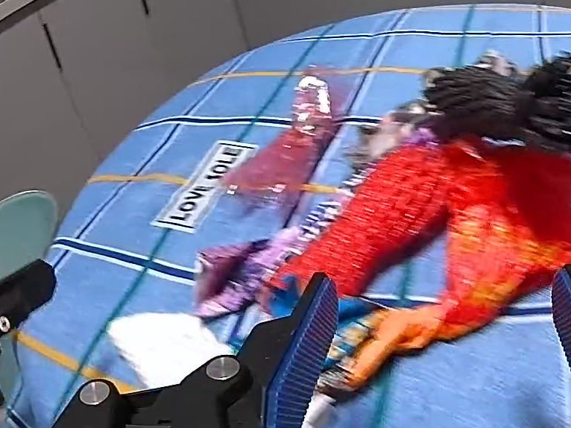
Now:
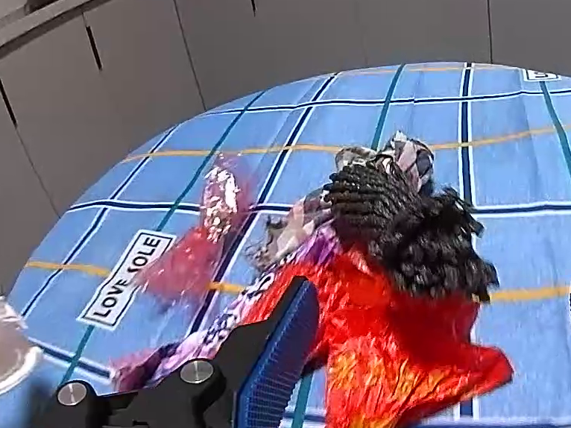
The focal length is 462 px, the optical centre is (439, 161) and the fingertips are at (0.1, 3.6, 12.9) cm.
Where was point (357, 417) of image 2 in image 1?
[479, 279]
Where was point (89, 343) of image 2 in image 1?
[165, 246]
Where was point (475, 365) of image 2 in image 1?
out of view
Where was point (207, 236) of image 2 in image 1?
[300, 139]
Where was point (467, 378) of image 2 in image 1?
out of view
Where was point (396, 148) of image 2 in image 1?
[490, 62]
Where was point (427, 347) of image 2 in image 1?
[543, 222]
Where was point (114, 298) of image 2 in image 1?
[193, 203]
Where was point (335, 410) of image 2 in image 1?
[458, 270]
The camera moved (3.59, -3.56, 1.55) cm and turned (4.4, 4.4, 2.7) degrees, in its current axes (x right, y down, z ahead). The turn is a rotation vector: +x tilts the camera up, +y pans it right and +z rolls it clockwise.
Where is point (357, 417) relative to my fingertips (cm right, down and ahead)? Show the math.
Same point in image 1: (479, 279)
Lens distortion: too large to triangulate
Depth ≈ 16.5 cm
Right of the camera ≈ -3.3 cm
Down from the camera ≈ 10.4 cm
Offset = (right, down, depth) - fingertips = (-3.3, 10.4, 16.5) - (0.1, 3.6, 12.9) = (-3.4, 6.8, 3.6) cm
If I closed now, would that point be between the fingertips? no
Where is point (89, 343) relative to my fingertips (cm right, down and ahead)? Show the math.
Same point in image 1: (165, 246)
Lens distortion: too large to triangulate
Depth ≈ 20.9 cm
Right of the camera ≈ -21.8 cm
Down from the camera ≈ 11.3 cm
Offset = (right, down, depth) - fingertips = (-21.8, 11.3, 20.9) - (0.1, 3.6, 12.9) = (-21.9, 7.7, 8.0) cm
If I closed now, would that point be between the fingertips? no
